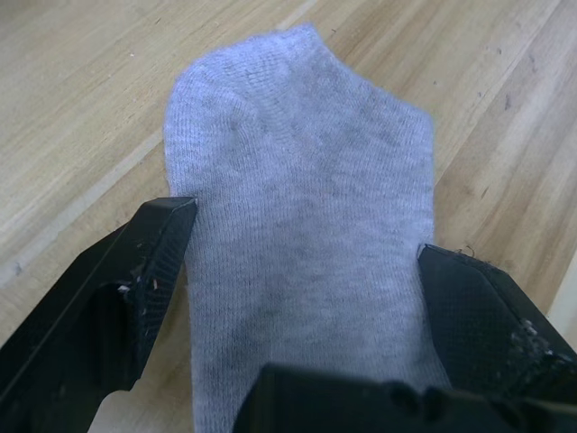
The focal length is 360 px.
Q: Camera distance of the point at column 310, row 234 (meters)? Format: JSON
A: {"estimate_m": 0.103}
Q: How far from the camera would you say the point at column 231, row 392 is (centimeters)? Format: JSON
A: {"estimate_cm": 8.3}
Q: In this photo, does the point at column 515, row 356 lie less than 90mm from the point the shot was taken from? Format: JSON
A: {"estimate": true}
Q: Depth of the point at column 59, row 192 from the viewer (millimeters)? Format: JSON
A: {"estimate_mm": 114}
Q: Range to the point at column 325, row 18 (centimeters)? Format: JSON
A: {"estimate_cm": 15.1}
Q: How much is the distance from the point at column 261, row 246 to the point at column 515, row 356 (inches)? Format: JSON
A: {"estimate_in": 2.4}
